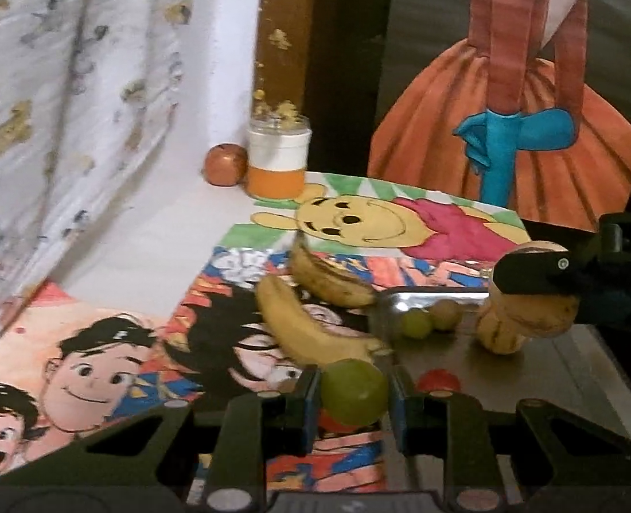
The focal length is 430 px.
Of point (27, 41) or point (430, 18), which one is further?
point (430, 18)

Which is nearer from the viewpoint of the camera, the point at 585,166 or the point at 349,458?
the point at 349,458

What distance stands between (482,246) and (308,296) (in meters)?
0.234

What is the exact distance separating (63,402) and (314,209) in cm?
39.1

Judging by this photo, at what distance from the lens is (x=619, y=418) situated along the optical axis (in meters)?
0.242

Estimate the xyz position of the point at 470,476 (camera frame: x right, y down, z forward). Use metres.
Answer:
(0.026, 0.038, 0.063)

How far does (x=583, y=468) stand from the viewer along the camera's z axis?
5.7cm

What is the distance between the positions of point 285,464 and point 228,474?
175 mm

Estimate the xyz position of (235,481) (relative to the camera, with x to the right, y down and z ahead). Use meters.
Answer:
(-0.014, 0.038, 0.065)

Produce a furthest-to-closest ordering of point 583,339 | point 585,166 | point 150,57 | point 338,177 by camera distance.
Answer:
point 585,166 > point 338,177 > point 150,57 > point 583,339

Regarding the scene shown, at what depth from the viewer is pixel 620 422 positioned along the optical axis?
0.237 m

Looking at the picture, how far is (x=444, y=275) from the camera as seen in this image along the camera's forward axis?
1.311 feet

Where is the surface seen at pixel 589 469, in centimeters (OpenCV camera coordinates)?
(4.8, 3.8, 5.7)

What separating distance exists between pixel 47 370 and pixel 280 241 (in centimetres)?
27.8

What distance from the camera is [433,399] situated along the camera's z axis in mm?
98

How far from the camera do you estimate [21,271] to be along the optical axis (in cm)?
27.3

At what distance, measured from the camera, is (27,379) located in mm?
250

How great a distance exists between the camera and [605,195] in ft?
2.532

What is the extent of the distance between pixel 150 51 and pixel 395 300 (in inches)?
13.67

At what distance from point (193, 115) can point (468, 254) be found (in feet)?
1.368

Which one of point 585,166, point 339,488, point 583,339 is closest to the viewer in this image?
point 339,488

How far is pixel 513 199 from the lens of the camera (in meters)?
0.820

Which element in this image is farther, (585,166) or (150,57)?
(585,166)
